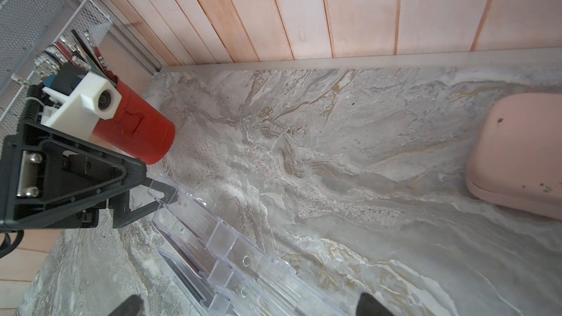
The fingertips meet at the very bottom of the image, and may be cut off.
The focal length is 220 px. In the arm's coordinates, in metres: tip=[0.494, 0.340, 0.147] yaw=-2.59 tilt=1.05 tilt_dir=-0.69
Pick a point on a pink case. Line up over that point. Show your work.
Pink case: pixel (511, 178)
Going straight down, the gripper lands at: (324, 309)
Error right in the image ≈ 0.139 m
Error up in the image ≈ 0.072 m
Image right, in the arm's axes = (cos(yaw), sin(yaw)) = (cos(-2.59), sin(-2.59)) = (-0.852, -0.524)
Image up, in the arm's axes = (-sin(yaw), cos(yaw)) = (0.524, -0.852)
Move = error right * image right + error up * image up = 0.139 * (-0.852, -0.524) + 0.072 * (0.524, -0.852) = (-0.081, -0.134) m
Target = tip + move = (0.494, 0.340) + (-0.081, -0.134) = (0.413, 0.206) m
Distance to move = sqrt((-0.081)^2 + (-0.134)^2) = 0.157 m
Lined up to begin with (within 0.02 m)? 0.157 >= 0.02, so no
